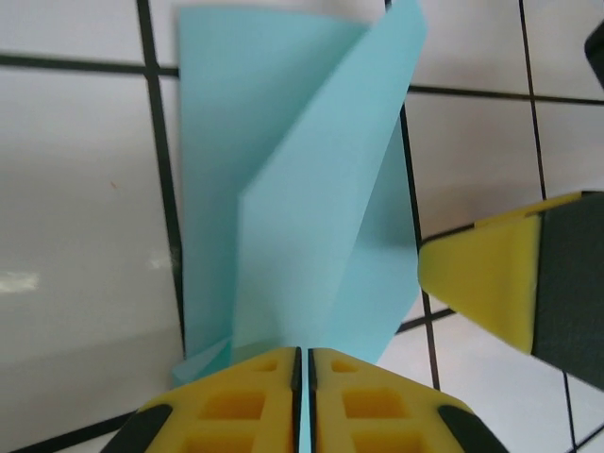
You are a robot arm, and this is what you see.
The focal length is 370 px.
Q1. the depth at point (x=350, y=287)?
A1. I'd estimate 14.3 centimetres.

Q2. which is deeper point (x=348, y=43) or point (x=15, y=309)
A2. Point (x=348, y=43) is deeper.

Q3. Need depth of point (x=72, y=41) from the camera.
A3. Close to 10.2 centimetres.

Q4. Could you estimate how far point (x=186, y=338) is from the camera?
A4. Close to 11.4 centimetres.

Q5. Depth reading at point (x=350, y=413)?
A5. Its depth is about 7.2 centimetres.

Q6. Need depth of point (x=516, y=225) from the camera.
A6. Maybe 9.5 centimetres.

